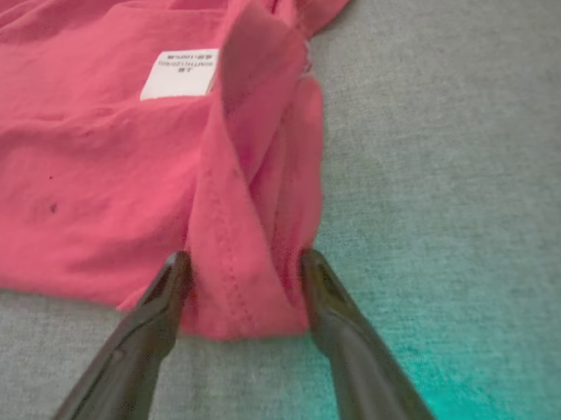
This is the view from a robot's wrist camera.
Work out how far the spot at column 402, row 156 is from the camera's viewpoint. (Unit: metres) 0.114 m
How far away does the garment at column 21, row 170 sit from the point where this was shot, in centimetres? 11.7 cm
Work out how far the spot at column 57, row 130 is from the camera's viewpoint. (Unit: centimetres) 11.7 cm
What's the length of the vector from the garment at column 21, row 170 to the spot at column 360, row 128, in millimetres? 134 mm
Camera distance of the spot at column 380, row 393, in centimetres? 6.1 cm
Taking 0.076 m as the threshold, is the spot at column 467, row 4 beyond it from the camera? Yes
